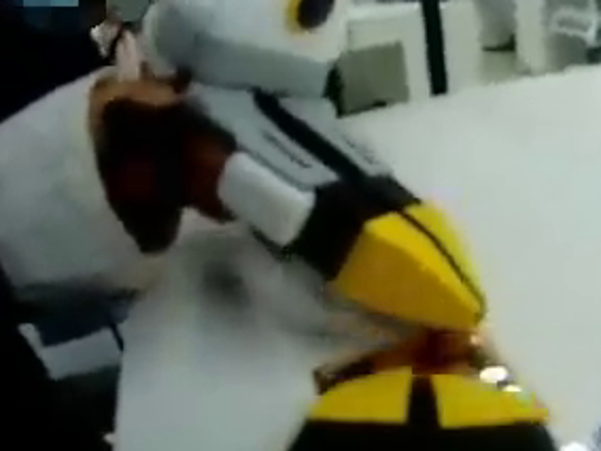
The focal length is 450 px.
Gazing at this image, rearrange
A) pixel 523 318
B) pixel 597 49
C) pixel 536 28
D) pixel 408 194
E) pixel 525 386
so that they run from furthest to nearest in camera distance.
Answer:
pixel 536 28 > pixel 597 49 > pixel 408 194 > pixel 523 318 > pixel 525 386

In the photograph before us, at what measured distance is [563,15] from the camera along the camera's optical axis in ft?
8.686

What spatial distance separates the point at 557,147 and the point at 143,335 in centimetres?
29.4

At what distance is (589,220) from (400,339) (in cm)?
12.4

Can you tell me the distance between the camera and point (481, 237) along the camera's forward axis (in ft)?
0.696

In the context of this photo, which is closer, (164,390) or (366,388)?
(366,388)

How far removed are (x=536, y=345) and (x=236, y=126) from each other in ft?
0.446

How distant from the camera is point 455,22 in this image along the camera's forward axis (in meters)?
1.727

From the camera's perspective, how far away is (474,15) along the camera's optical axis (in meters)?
1.723

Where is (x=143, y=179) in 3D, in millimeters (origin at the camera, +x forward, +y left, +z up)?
(190, 71, 18)

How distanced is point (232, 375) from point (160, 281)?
3.76 inches

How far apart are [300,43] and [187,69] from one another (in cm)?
4.9

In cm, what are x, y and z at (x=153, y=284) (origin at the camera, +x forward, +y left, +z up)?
(24.8, 8.6, -3.4)

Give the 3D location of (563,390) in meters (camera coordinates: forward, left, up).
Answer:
(0.121, -0.082, -0.058)

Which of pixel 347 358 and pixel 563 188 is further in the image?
pixel 563 188

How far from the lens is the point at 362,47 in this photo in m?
1.769

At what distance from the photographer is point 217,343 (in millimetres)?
192

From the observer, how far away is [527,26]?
3082 millimetres

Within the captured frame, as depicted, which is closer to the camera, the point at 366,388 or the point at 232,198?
the point at 366,388

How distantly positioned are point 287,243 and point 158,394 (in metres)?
0.087

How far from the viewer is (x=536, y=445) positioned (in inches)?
2.80

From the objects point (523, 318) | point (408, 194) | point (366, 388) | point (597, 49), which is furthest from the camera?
point (597, 49)

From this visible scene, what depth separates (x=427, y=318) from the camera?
145 millimetres
